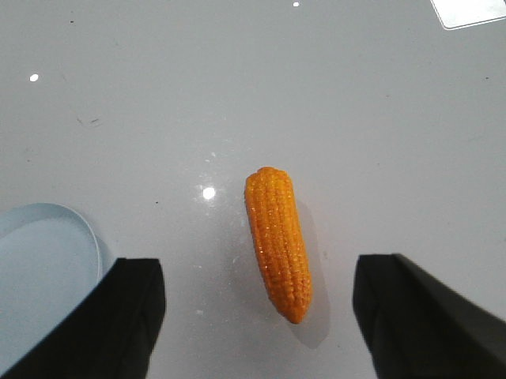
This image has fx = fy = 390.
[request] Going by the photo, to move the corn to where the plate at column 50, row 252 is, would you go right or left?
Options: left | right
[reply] left
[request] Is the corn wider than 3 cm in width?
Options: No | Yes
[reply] Yes
